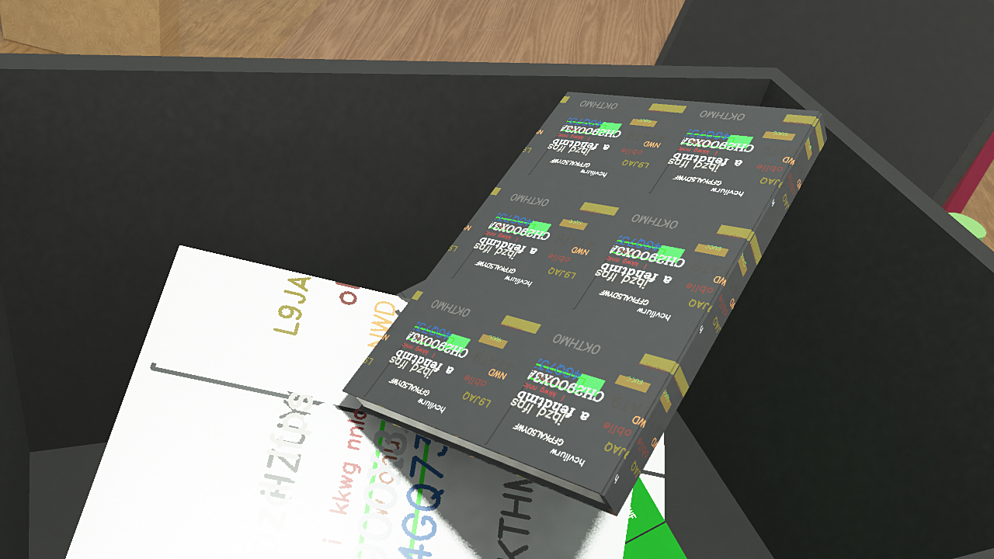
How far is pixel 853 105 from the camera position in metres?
0.851

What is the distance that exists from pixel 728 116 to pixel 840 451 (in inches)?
7.62

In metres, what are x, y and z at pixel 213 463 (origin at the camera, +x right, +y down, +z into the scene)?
(-0.103, 0.067, 0.336)

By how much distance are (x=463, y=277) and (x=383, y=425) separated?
6.6cm

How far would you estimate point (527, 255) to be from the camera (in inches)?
14.29

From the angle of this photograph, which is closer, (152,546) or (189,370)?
(152,546)

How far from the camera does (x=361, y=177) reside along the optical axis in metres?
0.439

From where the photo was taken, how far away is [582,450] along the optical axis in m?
0.292

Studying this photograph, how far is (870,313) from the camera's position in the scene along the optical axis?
1.437 ft

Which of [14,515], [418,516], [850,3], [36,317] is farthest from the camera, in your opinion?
[850,3]

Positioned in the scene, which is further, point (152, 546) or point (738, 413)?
point (738, 413)

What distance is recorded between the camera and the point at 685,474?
0.553 meters

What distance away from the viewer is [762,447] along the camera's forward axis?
20.41 inches

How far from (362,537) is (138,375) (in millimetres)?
103

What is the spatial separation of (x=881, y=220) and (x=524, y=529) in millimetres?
220

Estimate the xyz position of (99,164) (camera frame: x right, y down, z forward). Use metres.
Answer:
(-0.167, -0.048, 0.388)

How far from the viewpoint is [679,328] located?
31.0cm

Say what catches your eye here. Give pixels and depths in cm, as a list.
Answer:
- book (591, 288): 33.8 cm
